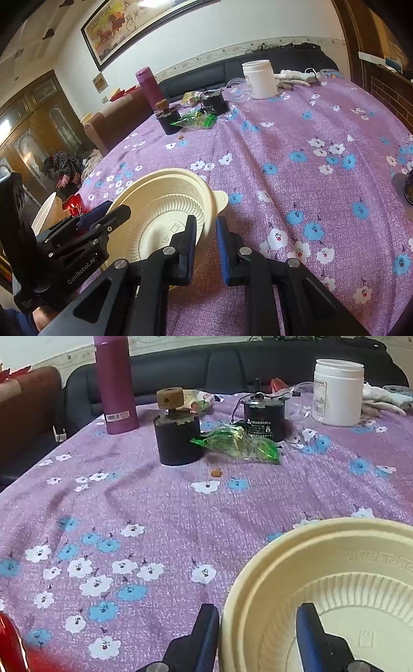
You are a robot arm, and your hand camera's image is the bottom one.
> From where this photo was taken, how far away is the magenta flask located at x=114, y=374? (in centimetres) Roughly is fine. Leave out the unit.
48
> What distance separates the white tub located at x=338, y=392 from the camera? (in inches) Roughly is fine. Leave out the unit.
16
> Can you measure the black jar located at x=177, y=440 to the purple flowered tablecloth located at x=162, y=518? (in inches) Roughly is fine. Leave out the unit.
5
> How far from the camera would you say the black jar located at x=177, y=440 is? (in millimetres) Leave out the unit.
356
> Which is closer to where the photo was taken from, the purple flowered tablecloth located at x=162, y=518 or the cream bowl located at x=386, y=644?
cream bowl
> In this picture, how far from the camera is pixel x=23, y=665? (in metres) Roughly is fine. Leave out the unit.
0.10
